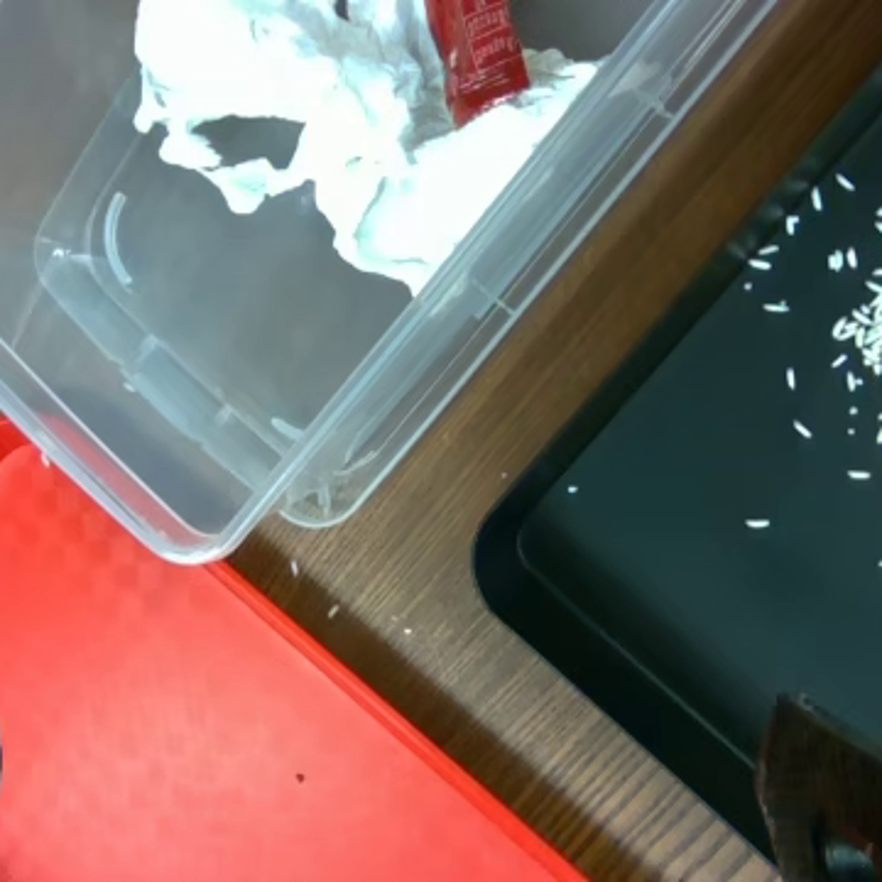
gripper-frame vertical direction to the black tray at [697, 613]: down
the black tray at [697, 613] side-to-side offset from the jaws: right by 11.2 cm
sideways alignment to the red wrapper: right by 3.5 cm
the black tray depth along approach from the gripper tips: 15.8 cm
